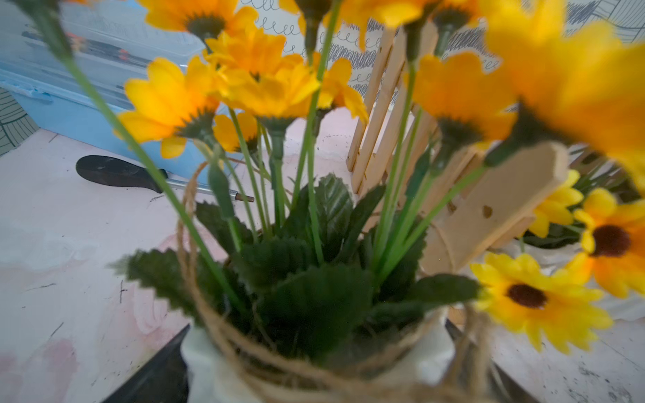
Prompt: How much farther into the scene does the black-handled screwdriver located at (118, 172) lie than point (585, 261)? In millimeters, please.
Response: 151

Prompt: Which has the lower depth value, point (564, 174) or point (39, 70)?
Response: point (564, 174)

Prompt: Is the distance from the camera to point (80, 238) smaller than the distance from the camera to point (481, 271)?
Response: No

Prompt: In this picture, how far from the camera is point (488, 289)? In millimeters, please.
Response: 94

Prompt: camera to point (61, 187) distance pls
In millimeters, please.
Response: 234

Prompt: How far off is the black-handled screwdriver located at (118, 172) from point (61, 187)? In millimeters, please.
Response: 62

